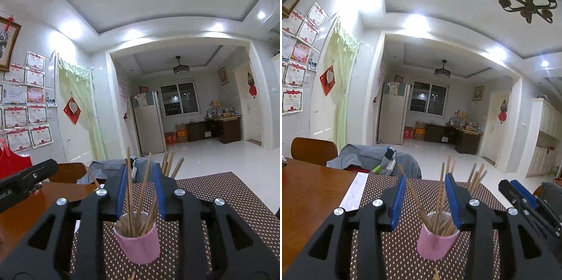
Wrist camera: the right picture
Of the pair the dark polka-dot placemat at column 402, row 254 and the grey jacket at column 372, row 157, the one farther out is the grey jacket.
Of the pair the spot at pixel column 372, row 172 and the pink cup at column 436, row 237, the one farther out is the spot at pixel column 372, row 172.
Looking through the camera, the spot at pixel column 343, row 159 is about 62.3cm away.
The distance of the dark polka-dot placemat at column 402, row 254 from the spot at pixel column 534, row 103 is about 396.9cm.
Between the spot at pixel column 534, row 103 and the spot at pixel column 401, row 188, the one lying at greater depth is the spot at pixel column 534, row 103.
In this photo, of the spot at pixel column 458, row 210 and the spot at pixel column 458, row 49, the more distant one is the spot at pixel column 458, row 49.
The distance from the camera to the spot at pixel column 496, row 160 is 314.7cm.
